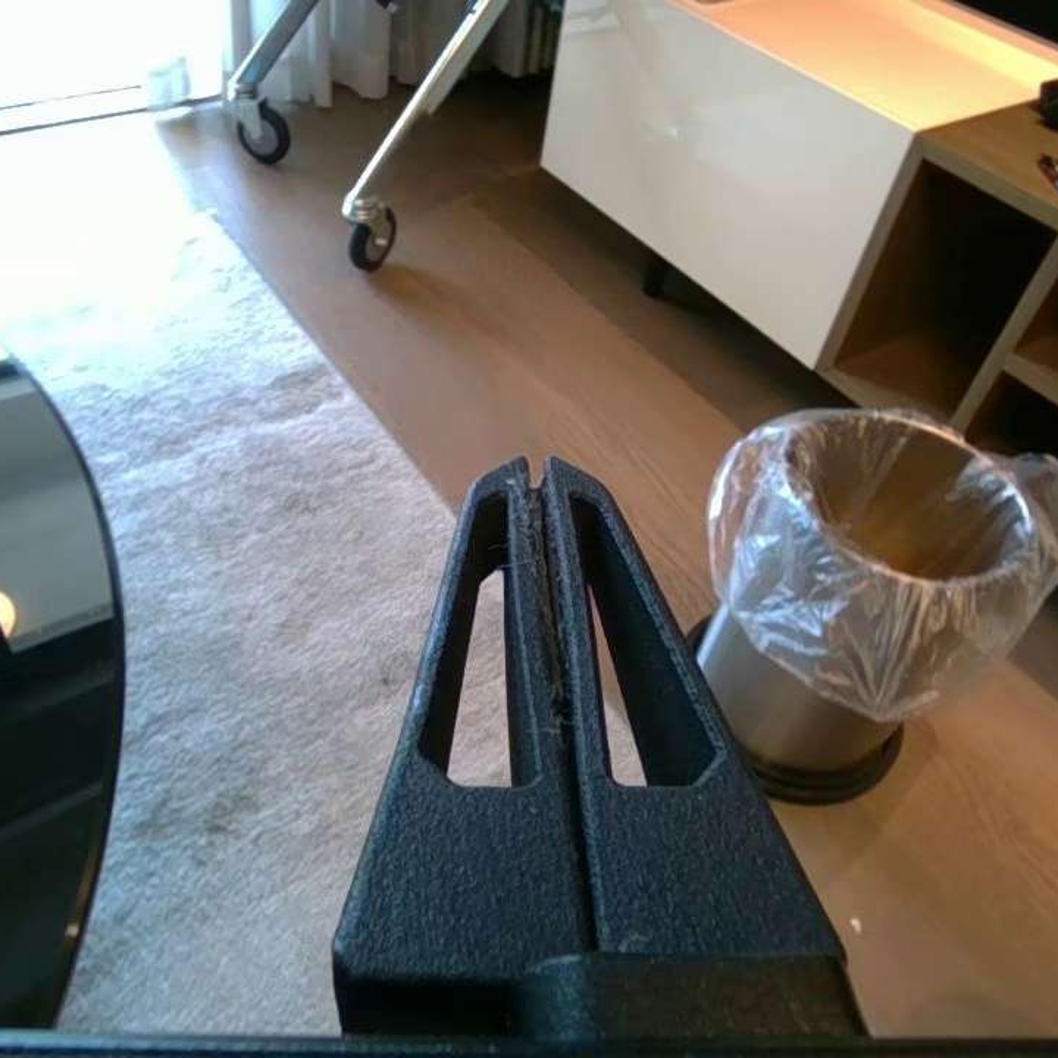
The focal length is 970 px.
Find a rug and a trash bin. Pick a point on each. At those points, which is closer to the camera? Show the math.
Rug: pixel (279, 519), depth ≈ 110.0 cm
Trash bin: pixel (880, 644), depth ≈ 67.3 cm
Comparison: 67.3 < 110.0
Answer: trash bin
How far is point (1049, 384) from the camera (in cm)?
93.1
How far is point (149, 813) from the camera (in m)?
0.846
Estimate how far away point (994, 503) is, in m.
0.767
